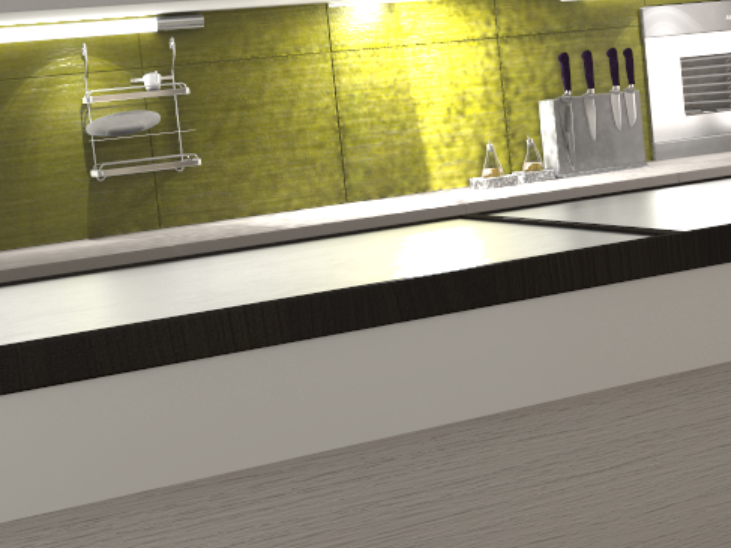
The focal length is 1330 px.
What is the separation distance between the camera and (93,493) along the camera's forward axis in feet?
5.10

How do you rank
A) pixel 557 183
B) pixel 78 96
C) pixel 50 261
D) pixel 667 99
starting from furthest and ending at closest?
pixel 667 99 > pixel 557 183 > pixel 78 96 > pixel 50 261

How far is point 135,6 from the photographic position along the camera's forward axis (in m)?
3.08

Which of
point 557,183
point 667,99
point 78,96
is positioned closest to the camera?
point 78,96

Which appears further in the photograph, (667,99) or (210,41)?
(667,99)

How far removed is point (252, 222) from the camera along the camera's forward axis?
10.9ft

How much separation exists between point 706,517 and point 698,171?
1.54 meters

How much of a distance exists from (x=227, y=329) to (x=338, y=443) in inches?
8.2

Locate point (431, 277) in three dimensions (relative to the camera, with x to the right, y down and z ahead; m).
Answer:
(0.08, 0.00, 1.70)

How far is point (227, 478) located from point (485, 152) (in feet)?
6.93

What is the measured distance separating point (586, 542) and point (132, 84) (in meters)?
1.81

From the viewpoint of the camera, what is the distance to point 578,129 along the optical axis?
373 centimetres

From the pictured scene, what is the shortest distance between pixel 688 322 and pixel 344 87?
6.17ft

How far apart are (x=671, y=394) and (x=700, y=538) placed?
24cm

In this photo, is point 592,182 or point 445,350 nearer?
point 445,350

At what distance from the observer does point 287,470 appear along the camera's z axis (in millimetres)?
1871

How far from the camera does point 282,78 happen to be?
352 centimetres

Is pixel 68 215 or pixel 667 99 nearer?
pixel 68 215

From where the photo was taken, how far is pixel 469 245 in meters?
2.01

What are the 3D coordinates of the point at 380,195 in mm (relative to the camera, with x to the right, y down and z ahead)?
(42, -216, 3663)

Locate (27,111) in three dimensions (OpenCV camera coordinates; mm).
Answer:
(-828, -398, 3262)

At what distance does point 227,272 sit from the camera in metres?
1.99

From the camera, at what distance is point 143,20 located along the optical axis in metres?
3.33
